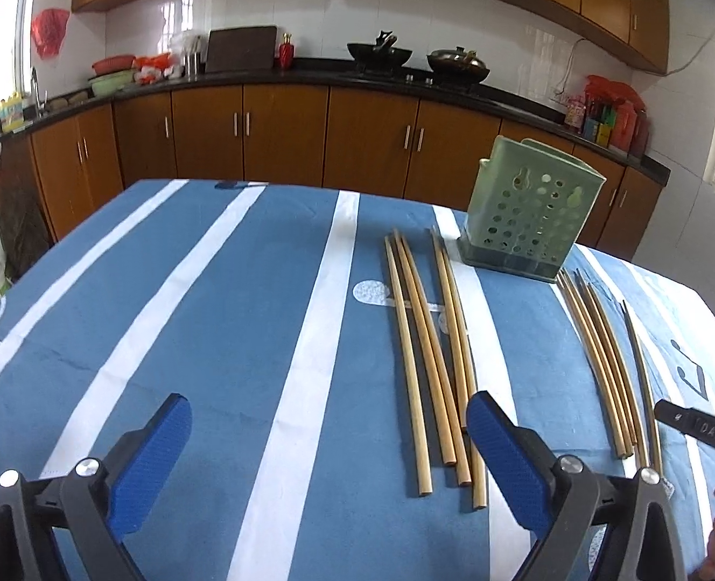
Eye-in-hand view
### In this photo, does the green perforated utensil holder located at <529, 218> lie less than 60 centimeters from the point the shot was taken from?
Yes

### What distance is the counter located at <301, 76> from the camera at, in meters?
Around 1.196 meters

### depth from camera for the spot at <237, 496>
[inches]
Around 5.5 inches

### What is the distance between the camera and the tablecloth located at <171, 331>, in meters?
Around 0.219 meters

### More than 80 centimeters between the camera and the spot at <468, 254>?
No

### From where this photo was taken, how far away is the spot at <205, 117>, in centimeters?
Around 127.7 centimeters

